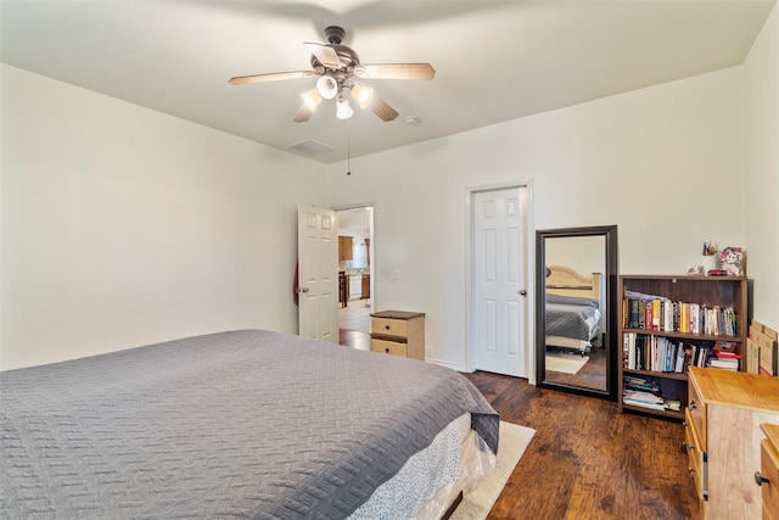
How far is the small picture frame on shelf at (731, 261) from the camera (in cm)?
232.6
